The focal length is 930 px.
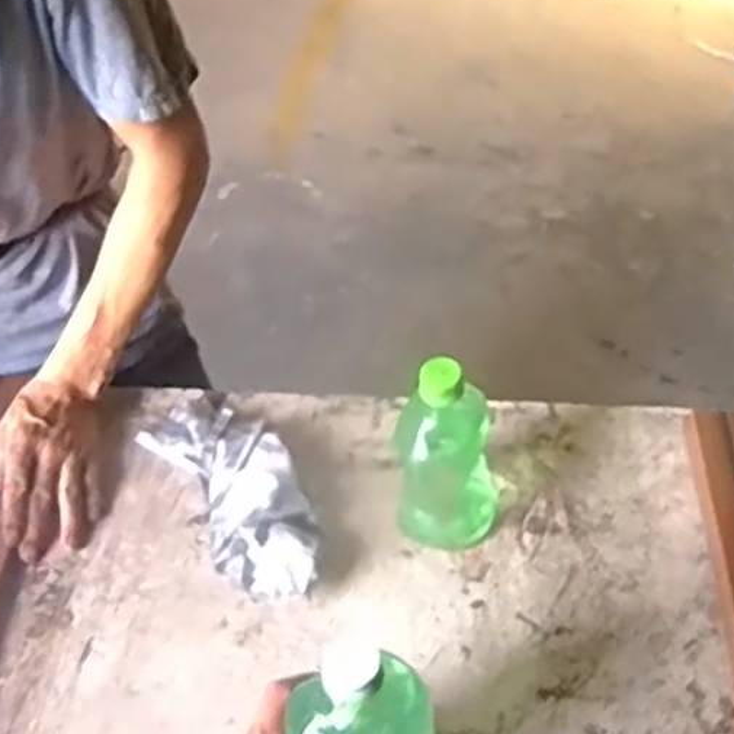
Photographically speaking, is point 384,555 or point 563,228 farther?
point 563,228

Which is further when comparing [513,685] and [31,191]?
[31,191]

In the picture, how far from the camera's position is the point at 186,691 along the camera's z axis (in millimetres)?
700

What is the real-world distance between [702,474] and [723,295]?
5.568ft

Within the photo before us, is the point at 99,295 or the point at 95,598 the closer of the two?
the point at 95,598

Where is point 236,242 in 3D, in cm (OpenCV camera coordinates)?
(-34.7, -33.1, 251.1)

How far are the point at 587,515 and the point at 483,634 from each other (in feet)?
0.51

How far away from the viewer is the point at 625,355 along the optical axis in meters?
2.15

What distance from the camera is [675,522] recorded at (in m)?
0.80

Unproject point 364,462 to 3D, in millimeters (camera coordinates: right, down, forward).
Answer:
(-2, 89, 858)

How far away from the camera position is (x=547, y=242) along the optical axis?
8.168 ft

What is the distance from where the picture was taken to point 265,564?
2.497 feet

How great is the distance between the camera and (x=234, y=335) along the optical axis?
7.086 ft

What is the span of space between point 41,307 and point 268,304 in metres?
1.26

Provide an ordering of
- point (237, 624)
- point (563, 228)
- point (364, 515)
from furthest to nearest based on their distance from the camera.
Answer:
point (563, 228)
point (364, 515)
point (237, 624)

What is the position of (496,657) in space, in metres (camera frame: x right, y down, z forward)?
(0.100, 0.224, 0.709)

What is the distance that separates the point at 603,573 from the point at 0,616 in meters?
0.49

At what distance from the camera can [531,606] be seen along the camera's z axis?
2.425 feet

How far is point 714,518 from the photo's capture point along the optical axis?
2.560ft

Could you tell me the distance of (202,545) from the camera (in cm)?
79.5

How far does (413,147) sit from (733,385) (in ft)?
3.85

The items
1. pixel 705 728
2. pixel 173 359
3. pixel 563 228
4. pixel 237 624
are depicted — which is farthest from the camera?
pixel 563 228

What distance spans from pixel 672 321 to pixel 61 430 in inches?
70.08
